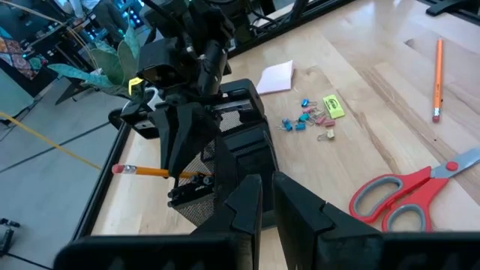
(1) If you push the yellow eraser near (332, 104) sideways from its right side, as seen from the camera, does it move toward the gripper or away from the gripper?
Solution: Toward the gripper
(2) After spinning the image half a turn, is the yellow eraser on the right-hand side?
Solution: No
